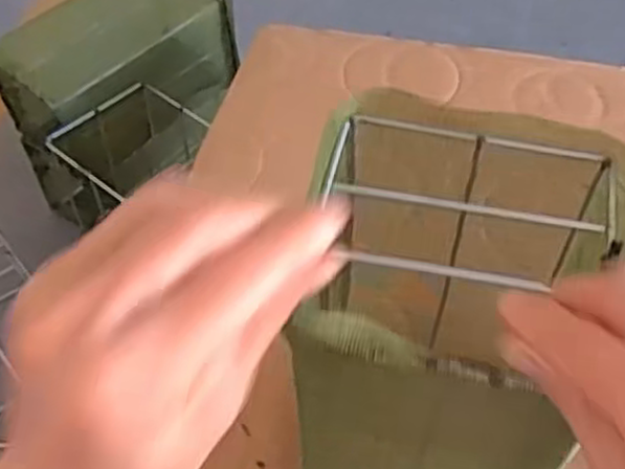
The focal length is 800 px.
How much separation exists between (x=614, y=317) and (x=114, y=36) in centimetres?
91.4

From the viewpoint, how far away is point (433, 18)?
147.8 cm

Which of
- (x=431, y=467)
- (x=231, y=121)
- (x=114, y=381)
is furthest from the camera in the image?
(x=231, y=121)

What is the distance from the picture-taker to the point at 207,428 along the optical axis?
23.3 cm

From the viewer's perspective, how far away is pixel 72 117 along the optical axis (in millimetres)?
917

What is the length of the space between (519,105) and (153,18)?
54.4 cm

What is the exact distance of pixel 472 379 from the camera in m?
0.32

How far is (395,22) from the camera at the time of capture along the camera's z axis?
4.801 ft

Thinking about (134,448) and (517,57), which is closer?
(134,448)

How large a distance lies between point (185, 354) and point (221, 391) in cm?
2.7

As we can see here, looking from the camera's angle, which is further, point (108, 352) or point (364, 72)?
point (364, 72)

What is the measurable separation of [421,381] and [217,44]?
0.77m

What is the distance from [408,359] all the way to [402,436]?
0.245 feet

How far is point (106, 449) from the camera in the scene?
209 millimetres

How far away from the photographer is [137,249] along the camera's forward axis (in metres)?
0.22

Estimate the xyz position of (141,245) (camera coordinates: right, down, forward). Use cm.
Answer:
(-4.5, 0.3, 21.9)

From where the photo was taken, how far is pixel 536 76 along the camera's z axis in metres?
0.81

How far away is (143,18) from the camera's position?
1.08m

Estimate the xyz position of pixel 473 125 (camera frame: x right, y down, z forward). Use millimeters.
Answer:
(83, -56, 407)

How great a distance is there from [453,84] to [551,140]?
422 mm

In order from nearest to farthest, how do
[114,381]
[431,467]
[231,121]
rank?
[114,381] < [431,467] < [231,121]

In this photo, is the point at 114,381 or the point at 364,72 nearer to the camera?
the point at 114,381

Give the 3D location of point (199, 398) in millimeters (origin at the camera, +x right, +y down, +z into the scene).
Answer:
(-31, 46, 225)
